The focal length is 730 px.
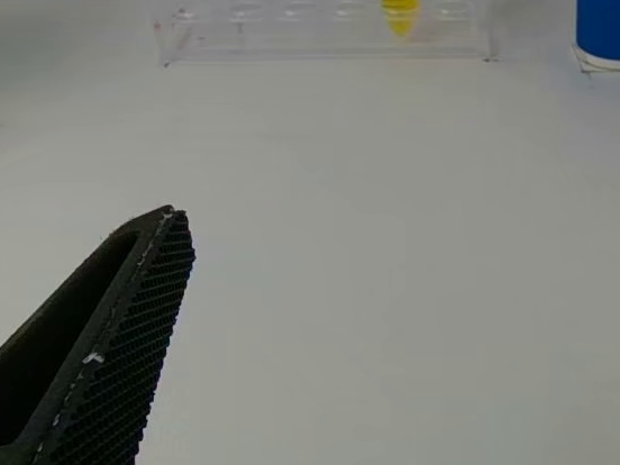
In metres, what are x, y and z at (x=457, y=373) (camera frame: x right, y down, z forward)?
(0.058, 0.055, 0.280)

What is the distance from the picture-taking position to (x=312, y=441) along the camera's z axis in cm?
26.1

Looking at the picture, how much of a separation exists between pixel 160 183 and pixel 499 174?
0.603 ft

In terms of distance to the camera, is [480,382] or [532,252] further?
[532,252]

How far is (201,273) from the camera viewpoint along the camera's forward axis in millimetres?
345

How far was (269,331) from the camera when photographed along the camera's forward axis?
309 millimetres

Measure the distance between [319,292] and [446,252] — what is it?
64 millimetres

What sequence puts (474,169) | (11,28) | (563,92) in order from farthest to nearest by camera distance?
(11,28) > (563,92) > (474,169)

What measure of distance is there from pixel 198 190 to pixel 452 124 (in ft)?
0.509

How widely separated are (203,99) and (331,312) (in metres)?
0.228

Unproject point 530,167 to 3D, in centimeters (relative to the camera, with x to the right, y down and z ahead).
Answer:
(12.2, -3.6, 39.2)

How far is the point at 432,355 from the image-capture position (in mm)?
288

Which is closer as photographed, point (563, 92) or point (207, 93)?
point (563, 92)

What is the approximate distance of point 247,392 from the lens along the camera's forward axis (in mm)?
283

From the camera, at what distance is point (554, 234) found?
344 mm

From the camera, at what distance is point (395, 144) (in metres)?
0.424

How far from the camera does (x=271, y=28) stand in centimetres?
54.7

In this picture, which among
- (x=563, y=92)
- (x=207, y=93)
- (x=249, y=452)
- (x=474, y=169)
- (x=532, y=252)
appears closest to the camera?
(x=249, y=452)

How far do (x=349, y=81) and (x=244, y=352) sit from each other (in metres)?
0.254

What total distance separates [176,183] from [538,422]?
0.237 meters

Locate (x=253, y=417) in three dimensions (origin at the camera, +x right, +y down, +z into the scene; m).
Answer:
(-0.020, 0.068, 0.274)

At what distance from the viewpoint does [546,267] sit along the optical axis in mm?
324

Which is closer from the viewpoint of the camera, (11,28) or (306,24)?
(306,24)
